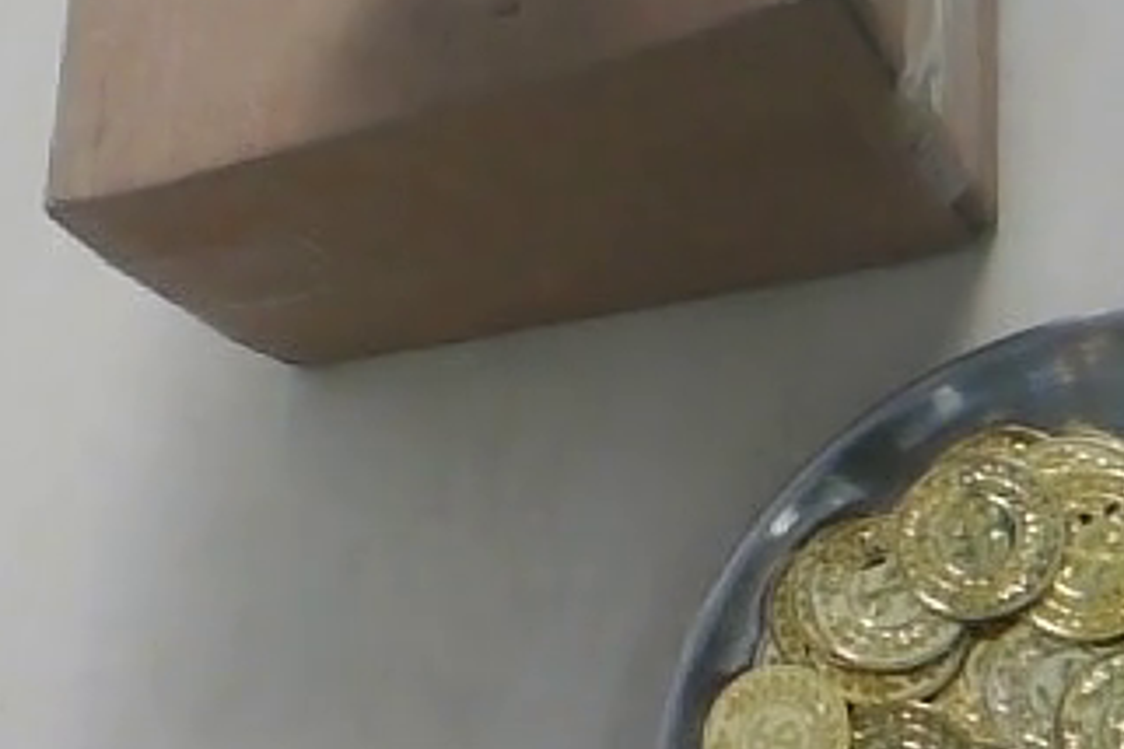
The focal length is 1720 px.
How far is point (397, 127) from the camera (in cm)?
35.4
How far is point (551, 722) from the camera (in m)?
0.417
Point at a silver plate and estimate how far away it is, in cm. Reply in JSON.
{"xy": [723, 642], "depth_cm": 38.0}
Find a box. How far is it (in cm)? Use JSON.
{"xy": [491, 96], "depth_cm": 34.0}
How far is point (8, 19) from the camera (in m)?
0.614
